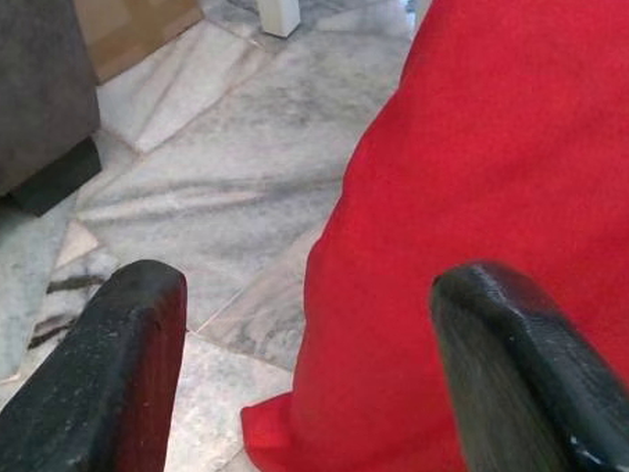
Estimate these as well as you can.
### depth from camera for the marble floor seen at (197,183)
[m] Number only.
0.791

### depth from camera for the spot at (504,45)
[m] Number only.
0.281

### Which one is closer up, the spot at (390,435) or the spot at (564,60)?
spot at (564,60)

